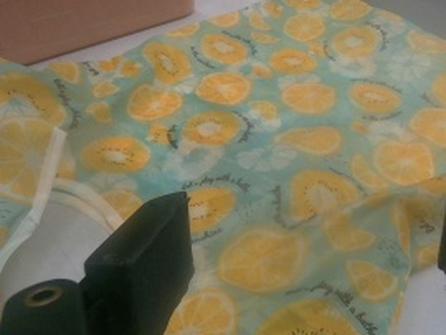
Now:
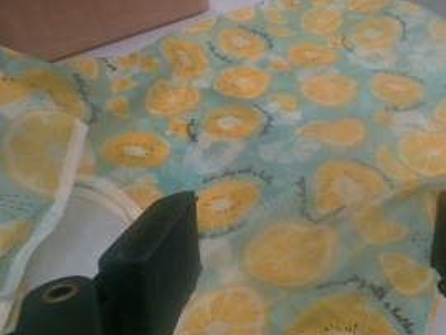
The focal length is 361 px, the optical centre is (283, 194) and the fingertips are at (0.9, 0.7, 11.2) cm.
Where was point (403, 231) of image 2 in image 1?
[371, 239]
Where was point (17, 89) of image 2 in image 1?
out of view
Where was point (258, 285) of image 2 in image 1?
[231, 291]
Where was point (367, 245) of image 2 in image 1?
[336, 252]
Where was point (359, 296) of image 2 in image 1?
[325, 302]
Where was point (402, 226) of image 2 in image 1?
[370, 234]
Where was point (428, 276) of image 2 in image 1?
[393, 282]
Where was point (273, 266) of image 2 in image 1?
[246, 272]
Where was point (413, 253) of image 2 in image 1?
[379, 260]
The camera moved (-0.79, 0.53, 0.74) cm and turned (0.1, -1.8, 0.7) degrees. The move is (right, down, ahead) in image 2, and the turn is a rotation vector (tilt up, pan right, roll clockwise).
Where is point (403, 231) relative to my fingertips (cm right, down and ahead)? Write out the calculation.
In image 1: (371, 239)
Lens distortion: small
Without the rotation = (371, 239) rotated by (-0.1, 1.8, -0.7) degrees = (384, 239)
Parallax in x = 384 - 403 = -19 px
Pixels from centre = 384 - 283 = 101 px
Depth = (focal length * move right - pixels from centre * move ahead) / parallax = (361 * (-0.79) - 101 * 0.74) / (-19) = (-285.19 - 74.74) / (-19) = -359.93 / (-19) = 18.9 cm
Right of the camera = (x - centre x) * depth / focal length = (403 - 283) * 18.9 / 361 = 6.3 cm
Down from the camera = (y - centre y) * depth / focal length = (231 - 194) * 18.9 / 361 = 1.9 cm
From the fingertips = (right, down, depth) - fingertips = (6.3, 1.9, 18.9) - (0.9, 0.7, 11.2) = (5.4, 1.2, 7.7) cm
Would closing now pinch that exact spot? no
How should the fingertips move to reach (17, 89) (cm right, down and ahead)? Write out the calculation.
In image 1: out of view, so can't triangulate
Estimated depth: about 20.6 cm
Right of the camera: about -15.4 cm
Down from the camera: about -6.0 cm
From the fingertips = (right, down, depth) - fingertips = (-15.4, -6.0, 20.6) - (0.9, 0.7, 11.2) = (-16.3, -6.7, 9.4) cm
Would closing now pinch that exact spot? no
